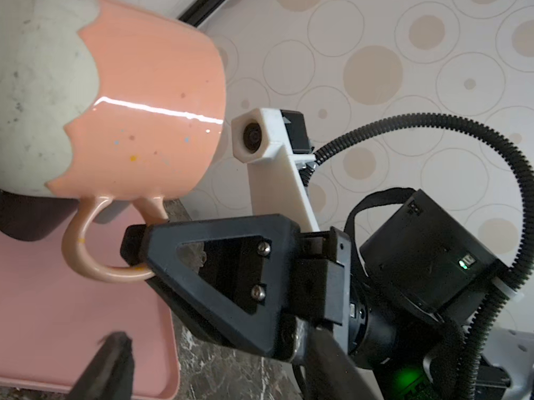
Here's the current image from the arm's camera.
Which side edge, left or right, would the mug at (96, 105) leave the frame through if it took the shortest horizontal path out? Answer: left
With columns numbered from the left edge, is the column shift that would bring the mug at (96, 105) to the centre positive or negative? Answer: positive
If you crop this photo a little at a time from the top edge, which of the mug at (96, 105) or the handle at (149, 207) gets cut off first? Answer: the mug
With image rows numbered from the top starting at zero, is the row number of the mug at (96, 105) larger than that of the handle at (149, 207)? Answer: no
